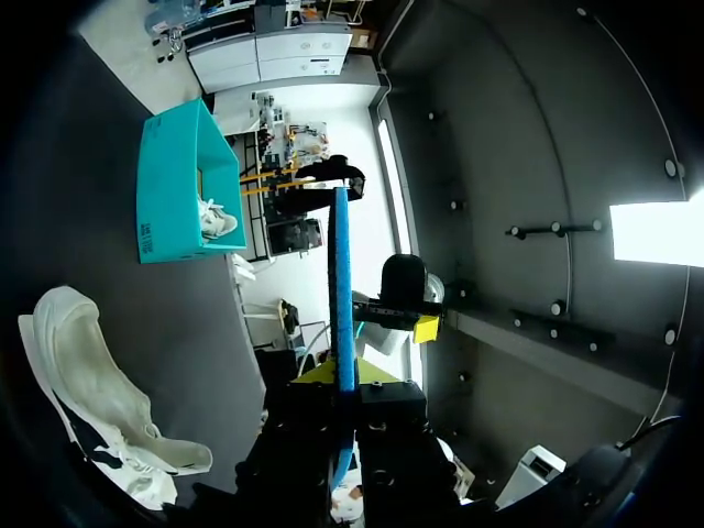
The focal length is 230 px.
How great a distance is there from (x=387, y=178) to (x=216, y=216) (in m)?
3.254

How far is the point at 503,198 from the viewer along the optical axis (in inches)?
83.14

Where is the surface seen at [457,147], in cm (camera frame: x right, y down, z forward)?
(146.0, -165.8, 261.0)

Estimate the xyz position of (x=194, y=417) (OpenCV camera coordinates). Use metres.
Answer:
(-0.322, 0.306, 0.326)

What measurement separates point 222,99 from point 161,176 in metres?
3.013

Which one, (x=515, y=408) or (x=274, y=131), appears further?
(x=274, y=131)

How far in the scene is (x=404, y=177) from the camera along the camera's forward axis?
2.971 m

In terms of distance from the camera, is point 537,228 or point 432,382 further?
point 432,382

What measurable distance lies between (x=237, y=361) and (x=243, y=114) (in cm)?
275.6

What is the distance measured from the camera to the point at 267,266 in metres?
3.019

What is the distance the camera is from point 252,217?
2945 millimetres

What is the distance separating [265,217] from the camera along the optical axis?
101.64 inches

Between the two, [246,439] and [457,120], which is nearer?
[246,439]

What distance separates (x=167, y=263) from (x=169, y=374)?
23.3 centimetres

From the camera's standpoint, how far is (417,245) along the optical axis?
3130 mm

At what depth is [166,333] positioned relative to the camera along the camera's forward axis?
0.336 meters

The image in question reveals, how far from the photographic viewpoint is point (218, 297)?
68.4 centimetres
